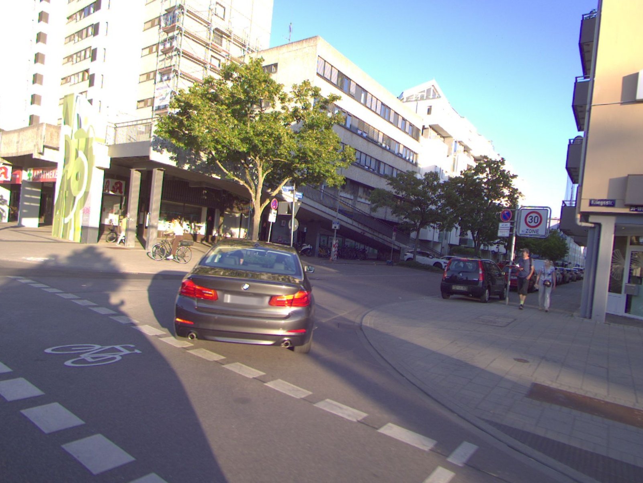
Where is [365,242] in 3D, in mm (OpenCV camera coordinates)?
(4570, 90, 40852)

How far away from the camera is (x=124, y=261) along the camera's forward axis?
1628 centimetres

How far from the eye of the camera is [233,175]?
77.7 ft

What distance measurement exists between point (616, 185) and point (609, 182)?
7.0 inches

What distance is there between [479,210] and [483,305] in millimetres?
36305

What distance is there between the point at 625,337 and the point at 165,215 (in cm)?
3823

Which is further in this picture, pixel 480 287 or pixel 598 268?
pixel 480 287

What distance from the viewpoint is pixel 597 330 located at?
9.18m

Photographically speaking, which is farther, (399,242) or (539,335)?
(399,242)

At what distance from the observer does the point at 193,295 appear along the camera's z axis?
4.56m

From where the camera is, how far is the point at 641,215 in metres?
10.00

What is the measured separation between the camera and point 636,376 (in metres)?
5.71

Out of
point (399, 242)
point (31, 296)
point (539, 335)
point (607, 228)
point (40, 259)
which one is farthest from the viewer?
point (399, 242)

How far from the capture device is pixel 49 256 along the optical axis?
15.5 meters

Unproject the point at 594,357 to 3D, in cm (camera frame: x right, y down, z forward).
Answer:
(481, 195, 667)

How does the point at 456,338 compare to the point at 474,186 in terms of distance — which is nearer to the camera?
the point at 456,338

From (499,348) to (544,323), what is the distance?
3709mm

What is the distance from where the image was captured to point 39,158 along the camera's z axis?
26243mm

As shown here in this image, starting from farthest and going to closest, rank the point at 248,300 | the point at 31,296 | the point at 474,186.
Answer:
the point at 474,186 > the point at 31,296 > the point at 248,300

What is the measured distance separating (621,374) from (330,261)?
80.6 feet

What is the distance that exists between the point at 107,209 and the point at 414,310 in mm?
33548

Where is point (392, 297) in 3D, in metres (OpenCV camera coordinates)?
(2.47, 1.87, 13.57)

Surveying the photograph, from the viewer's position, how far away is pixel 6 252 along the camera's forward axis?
50.2 feet
